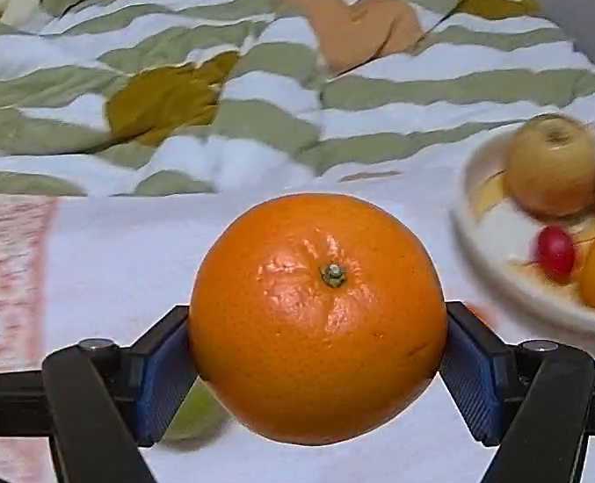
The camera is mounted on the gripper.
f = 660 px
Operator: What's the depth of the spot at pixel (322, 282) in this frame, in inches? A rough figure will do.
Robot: 5 inches.
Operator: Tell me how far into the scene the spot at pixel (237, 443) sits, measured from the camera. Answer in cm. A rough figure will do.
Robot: 32 centimeters.
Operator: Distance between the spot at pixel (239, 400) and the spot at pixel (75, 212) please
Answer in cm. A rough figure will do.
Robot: 35 centimeters.
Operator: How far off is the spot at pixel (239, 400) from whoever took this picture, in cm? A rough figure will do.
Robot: 13 centimeters.
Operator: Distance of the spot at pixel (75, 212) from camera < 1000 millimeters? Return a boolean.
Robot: True
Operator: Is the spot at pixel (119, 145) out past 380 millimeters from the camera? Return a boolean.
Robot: True
